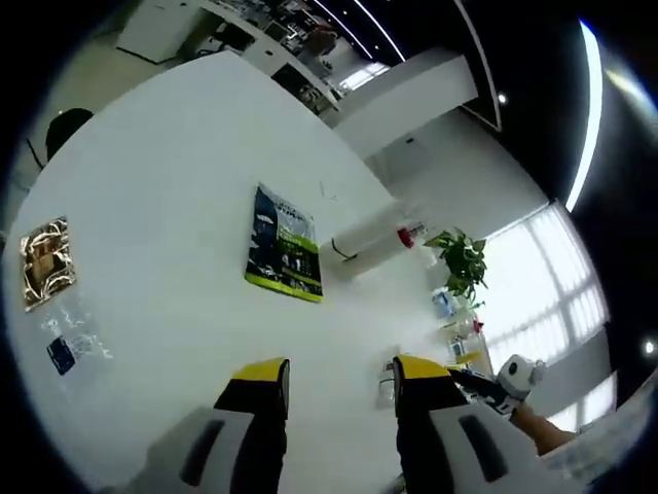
Q: In this picture, how far from the camera is the point at (390, 187) in centimeters? Don't use digits.
A: three hundred fourteen centimetres
Q: Camera-to-point at (424, 324) range in centimeters? Don't use digits.
A: sixty-six centimetres
Q: Which one is more in the foreground, the point at (388, 78) or the point at (431, 185)?
A: the point at (388, 78)
Q: Determine the distance from the point at (424, 324) to the point at (229, 254). Use centimeters. Don't use digits.
A: sixty-four centimetres
Q: Can you tell how far the point at (183, 277) is from the camera in centimeters? Don't use digits.
A: fifteen centimetres
